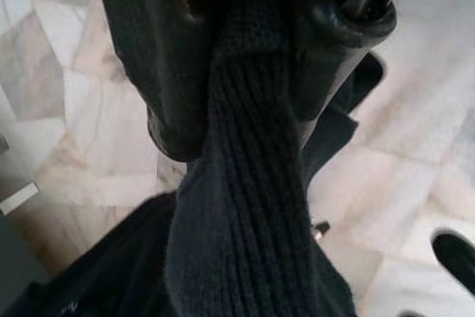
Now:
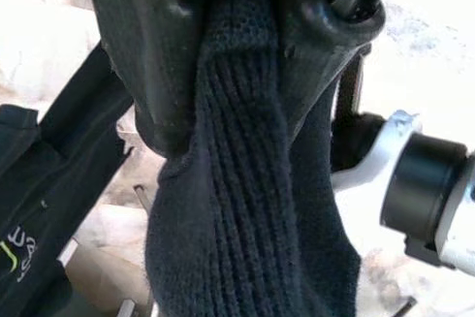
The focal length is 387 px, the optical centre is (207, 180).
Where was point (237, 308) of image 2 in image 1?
on the gripper
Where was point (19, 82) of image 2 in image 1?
[92, 157]
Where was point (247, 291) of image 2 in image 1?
on the gripper
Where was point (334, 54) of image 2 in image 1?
on the gripper
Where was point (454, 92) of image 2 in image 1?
out of view
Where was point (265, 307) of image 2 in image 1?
on the gripper
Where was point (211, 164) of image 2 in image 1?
on the gripper
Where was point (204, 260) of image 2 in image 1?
on the gripper
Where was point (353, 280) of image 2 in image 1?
on the gripper
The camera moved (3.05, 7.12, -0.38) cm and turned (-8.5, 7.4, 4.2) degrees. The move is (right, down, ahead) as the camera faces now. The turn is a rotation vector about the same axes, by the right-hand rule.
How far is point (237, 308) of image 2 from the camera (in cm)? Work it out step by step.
Same point in image 1: it moves with the camera, so can't triangulate
Depth ~ 5.8 cm
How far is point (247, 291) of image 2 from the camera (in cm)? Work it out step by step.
Same point in image 1: it moves with the camera, so can't triangulate
Depth ~ 5.8 cm
